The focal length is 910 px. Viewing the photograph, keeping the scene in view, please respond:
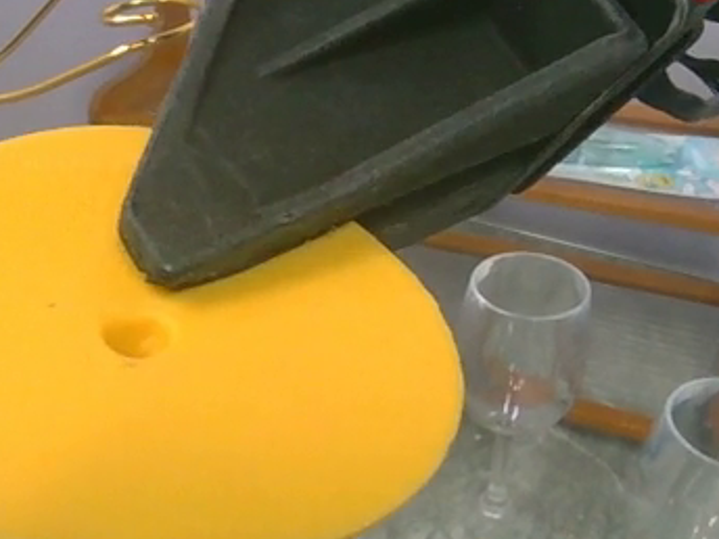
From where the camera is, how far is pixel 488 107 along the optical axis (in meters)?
0.133

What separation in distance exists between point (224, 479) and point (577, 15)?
0.091 meters

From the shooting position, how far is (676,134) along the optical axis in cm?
65.8

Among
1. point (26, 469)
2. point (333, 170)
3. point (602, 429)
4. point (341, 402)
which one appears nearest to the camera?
point (26, 469)

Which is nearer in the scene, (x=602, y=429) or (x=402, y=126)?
(x=402, y=126)

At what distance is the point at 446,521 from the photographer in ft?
1.898

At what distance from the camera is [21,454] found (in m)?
0.087

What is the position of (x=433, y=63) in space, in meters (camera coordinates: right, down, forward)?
(0.010, -0.031, 0.143)

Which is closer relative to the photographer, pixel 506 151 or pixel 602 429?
pixel 506 151

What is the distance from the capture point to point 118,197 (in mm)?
117

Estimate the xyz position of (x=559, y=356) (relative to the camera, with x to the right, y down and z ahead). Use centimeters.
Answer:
(9.7, 4.4, 48.0)

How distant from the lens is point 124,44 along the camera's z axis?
90.6 cm

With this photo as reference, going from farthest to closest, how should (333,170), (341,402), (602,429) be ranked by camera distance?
(602,429)
(333,170)
(341,402)

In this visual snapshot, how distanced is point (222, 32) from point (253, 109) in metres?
0.013

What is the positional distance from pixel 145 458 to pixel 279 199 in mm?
43

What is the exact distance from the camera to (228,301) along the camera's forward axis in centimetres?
11.4

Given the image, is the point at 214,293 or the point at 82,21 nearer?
the point at 214,293

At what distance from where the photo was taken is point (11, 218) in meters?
0.109

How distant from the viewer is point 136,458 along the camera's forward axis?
9.2cm

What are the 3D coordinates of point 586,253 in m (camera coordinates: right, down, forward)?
(0.178, -0.011, 0.787)

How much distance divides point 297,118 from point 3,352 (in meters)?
0.054

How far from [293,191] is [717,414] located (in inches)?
13.89

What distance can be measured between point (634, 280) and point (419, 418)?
0.687 metres
